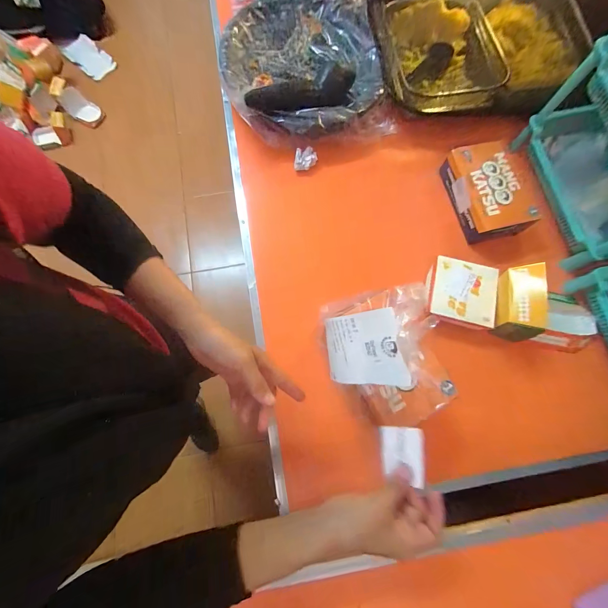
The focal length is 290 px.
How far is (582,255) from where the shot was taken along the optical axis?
1.700ft

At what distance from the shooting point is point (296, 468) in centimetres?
54.4

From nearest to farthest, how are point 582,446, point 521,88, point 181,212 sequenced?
point 582,446 < point 521,88 < point 181,212

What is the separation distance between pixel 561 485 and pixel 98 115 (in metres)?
2.320

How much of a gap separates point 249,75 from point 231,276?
0.946m

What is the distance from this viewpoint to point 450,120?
0.602 meters

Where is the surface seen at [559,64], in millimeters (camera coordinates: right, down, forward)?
(532, -498, 610)

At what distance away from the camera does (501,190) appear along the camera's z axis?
0.531 metres

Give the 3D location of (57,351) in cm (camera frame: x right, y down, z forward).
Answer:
(-34.4, 6.6, 40.4)

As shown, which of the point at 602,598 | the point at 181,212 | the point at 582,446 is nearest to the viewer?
the point at 602,598

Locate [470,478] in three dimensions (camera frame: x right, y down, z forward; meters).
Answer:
(0.268, 0.283, 0.473)

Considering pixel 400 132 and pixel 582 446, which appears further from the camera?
pixel 400 132

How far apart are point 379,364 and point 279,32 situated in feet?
2.459

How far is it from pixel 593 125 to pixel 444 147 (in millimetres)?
296

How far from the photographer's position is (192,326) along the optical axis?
0.307 metres

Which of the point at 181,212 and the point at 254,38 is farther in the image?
the point at 181,212

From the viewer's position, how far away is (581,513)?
0.390m

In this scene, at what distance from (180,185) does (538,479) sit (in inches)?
82.03

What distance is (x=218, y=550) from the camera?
0.302m

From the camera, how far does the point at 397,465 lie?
1.012ft

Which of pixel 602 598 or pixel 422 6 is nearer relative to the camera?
pixel 602 598

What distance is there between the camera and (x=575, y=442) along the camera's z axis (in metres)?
0.483

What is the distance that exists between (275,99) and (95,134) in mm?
1593
